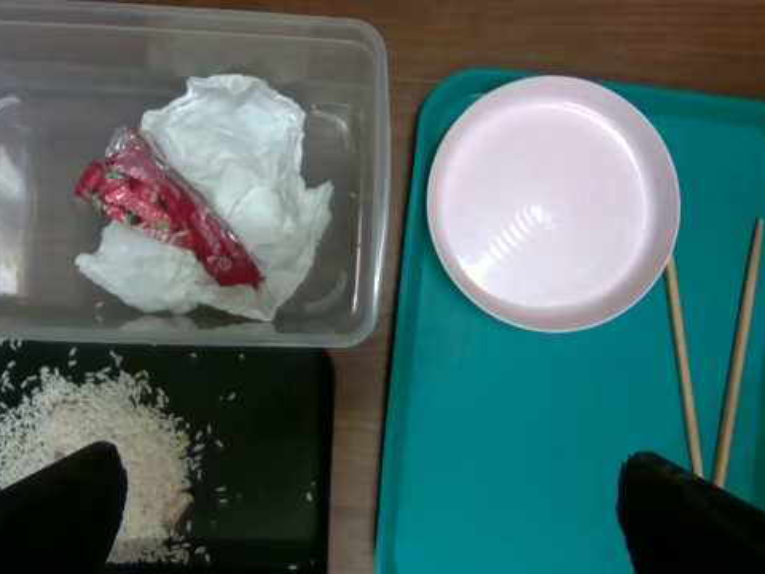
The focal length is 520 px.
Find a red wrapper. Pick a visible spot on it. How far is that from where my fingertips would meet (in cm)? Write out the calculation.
Where the fingertips would meet: at (369, 472), depth ≈ 9.5 cm
Red wrapper: at (129, 188), depth ≈ 34.5 cm
Forward = object depth - fingertip depth = 34.5 - 9.5 = 25.0 cm
Right of the fingertips ≈ -16.3 cm
Down from the fingertips ≈ -10.0 cm
Distance = √(forward² + right² + down²) = √(25.0² + (-16.3)² + (-10.0)²) = 31.5 cm
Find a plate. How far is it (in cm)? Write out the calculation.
Location: (555, 198)
Opposite edges: (553, 77), (553, 330)
Size in pixels = 330 - 77 = 253 px
Actual size ≈ 18.6 cm
Depth = focal length · actual size / size in pixels = 520 · 18.6 / 253 = 38.2 cm
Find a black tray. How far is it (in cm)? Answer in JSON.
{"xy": [262, 534], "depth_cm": 38.2}
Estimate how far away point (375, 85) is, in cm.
29.1
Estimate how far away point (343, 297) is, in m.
0.386
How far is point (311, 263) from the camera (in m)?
0.367
